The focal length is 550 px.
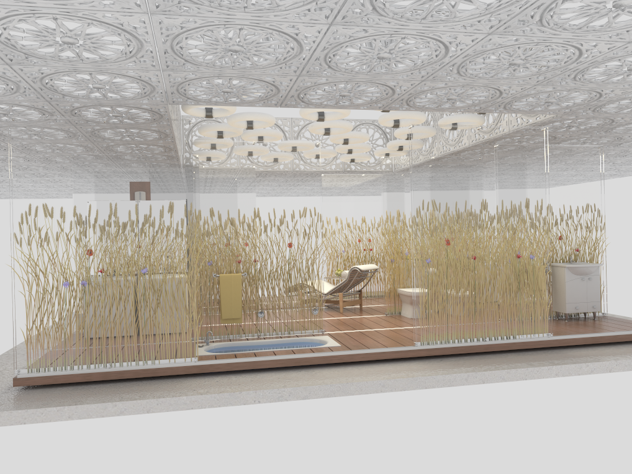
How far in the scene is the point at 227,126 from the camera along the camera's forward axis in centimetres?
852

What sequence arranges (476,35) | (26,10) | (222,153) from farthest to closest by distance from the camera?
1. (222,153)
2. (476,35)
3. (26,10)

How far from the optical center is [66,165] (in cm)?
564

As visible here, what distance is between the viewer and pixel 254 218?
729cm

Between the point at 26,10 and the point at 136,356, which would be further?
the point at 136,356

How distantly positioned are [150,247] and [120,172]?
2.76 ft

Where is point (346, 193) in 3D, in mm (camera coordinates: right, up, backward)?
(625, 909, -11439)

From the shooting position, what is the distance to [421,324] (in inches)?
254

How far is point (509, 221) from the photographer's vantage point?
6694 mm

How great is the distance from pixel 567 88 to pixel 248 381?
177 inches

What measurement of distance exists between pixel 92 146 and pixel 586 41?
468 centimetres

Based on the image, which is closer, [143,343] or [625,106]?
[143,343]

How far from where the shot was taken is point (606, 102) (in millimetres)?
6384

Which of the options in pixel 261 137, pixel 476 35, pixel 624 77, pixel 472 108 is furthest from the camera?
pixel 261 137

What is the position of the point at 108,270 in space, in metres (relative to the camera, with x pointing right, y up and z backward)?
(-2.15, -0.35, -5.72)

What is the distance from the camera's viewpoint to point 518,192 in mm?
6722

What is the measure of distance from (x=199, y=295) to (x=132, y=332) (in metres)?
1.45

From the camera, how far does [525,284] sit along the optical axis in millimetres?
6735

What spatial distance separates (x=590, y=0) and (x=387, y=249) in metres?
5.75

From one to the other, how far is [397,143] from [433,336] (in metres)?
4.88

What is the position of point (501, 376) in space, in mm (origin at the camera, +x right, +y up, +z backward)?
(1993, -1499, -5918)

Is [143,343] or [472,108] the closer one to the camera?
[143,343]

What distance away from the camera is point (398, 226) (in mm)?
9039
